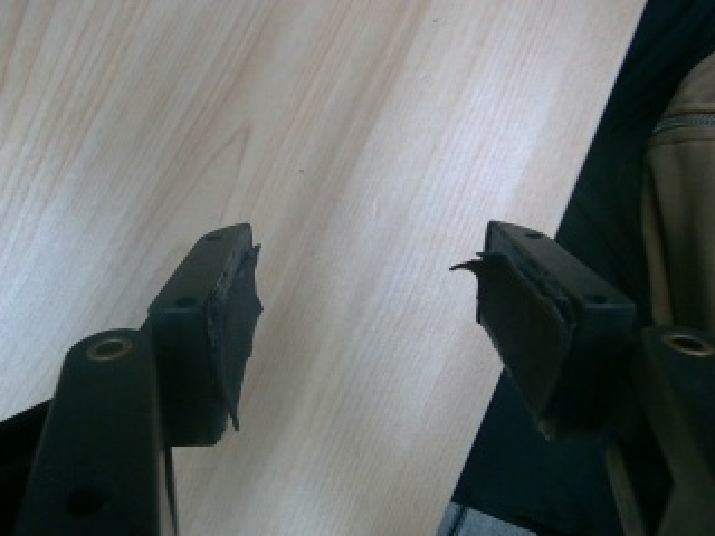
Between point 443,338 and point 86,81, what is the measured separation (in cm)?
15.9

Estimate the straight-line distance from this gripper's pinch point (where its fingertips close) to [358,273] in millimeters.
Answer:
68

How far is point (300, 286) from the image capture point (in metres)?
0.176

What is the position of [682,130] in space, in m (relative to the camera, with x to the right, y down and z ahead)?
(0.171, -0.073, 0.263)

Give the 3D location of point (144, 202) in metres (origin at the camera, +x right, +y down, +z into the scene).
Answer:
(-0.076, -0.023, 0.168)

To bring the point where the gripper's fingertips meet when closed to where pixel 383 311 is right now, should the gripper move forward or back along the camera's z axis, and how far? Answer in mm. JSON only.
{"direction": "forward", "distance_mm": 68}

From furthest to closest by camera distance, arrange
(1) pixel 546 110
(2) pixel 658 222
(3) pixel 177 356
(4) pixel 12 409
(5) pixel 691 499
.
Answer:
(2) pixel 658 222, (1) pixel 546 110, (4) pixel 12 409, (3) pixel 177 356, (5) pixel 691 499

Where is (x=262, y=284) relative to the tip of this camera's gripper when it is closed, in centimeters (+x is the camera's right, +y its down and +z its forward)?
(-3.9, 0.4, 6.2)

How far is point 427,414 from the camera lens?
181 millimetres

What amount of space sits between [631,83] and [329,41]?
8.72 inches

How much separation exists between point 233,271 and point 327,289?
3.37 inches

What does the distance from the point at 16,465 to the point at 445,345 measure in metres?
0.144

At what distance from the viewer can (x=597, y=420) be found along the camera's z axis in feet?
0.269

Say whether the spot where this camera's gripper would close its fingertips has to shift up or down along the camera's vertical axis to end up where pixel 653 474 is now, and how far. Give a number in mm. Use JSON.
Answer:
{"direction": "down", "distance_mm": 26}

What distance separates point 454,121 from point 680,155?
147 mm

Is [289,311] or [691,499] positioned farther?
[289,311]

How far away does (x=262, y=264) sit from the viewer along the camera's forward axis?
0.571 feet

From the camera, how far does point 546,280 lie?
8.6 cm

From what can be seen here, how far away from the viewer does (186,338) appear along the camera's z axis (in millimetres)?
75

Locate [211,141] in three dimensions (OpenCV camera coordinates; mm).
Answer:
(-53, -46, 173)

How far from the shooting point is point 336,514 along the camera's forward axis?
17.4cm

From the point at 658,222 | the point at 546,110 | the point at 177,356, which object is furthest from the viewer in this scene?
the point at 658,222

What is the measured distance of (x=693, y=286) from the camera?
241mm

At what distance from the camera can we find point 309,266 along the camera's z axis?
0.177 m

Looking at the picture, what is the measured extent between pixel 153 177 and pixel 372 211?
3.14 inches

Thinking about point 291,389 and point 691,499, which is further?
point 291,389

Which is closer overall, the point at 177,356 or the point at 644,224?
the point at 177,356
